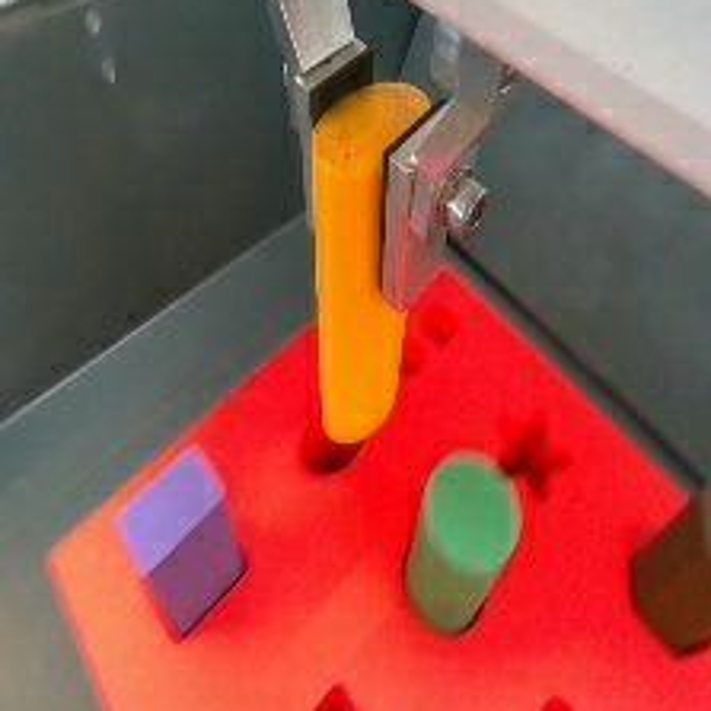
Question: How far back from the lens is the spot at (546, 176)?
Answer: The camera is 33.7 centimeters from the spot at (546, 176).

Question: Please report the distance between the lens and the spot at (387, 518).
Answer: Somewhere near 22.4 centimeters.

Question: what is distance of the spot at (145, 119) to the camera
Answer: The spot at (145, 119) sits about 28.8 centimeters away.

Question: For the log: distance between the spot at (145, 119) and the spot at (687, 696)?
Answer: My estimate is 33.8 centimeters.

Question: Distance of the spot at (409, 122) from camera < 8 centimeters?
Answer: no

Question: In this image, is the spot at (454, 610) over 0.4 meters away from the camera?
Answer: no

